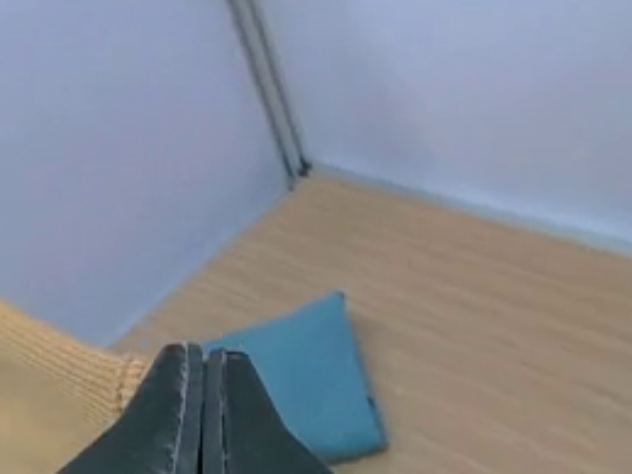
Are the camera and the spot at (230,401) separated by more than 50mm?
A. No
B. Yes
B

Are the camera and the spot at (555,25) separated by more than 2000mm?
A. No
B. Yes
A

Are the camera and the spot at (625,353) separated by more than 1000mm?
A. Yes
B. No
B

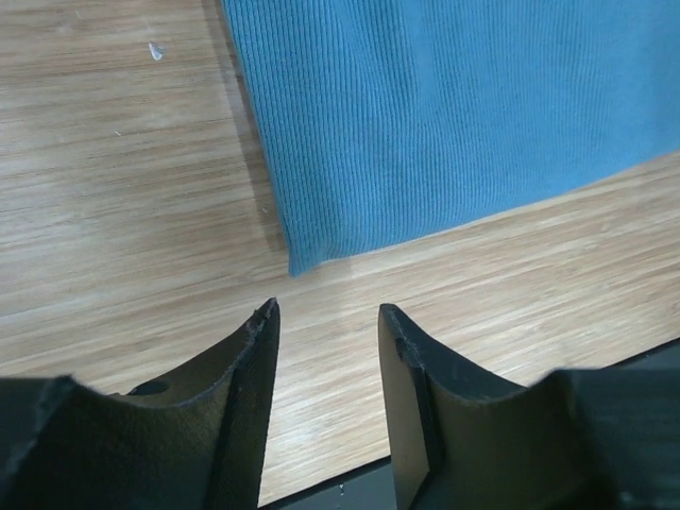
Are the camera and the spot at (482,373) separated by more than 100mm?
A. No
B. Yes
A

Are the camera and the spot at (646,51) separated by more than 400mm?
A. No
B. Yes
A

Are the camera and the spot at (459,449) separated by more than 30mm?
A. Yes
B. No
A

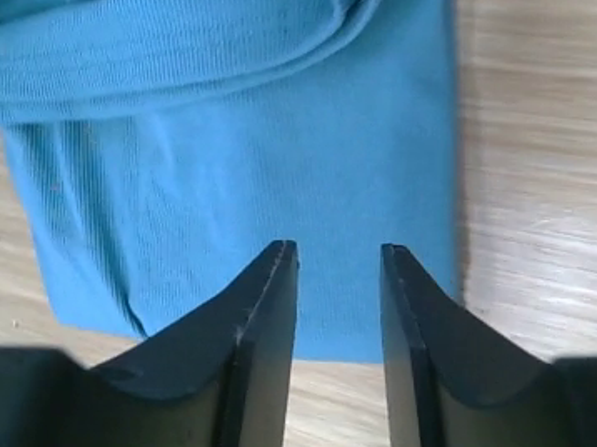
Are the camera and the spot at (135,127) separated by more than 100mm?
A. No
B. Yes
B

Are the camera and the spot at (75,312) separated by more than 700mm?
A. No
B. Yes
A

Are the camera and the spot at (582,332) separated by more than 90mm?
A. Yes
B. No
A

